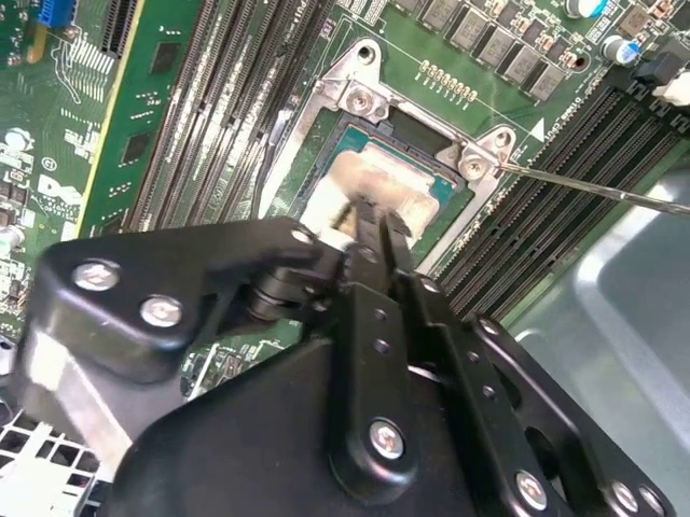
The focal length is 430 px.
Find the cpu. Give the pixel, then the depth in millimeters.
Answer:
(372, 173), 149 millimeters

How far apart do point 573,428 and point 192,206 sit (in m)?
0.139

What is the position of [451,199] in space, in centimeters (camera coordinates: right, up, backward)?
(4.1, 2.2, -16.2)

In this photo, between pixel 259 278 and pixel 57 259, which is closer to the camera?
pixel 57 259

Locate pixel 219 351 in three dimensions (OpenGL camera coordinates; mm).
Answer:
(-60, -46, -208)

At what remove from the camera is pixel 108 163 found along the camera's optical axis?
0.124 metres

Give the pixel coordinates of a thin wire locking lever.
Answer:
(604, 189)

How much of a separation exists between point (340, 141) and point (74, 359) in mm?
106

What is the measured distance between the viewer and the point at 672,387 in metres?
0.130

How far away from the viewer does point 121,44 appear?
124 millimetres

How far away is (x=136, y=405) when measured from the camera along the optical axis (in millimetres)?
61

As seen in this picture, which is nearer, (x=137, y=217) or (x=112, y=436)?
(x=112, y=436)

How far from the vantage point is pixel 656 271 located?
15.2 cm

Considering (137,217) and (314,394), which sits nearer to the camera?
(314,394)

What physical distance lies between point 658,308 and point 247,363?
0.173m

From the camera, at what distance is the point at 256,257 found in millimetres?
96

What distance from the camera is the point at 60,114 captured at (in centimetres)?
14.5

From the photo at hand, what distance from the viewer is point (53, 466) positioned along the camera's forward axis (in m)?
0.227

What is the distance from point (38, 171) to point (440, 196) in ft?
0.485
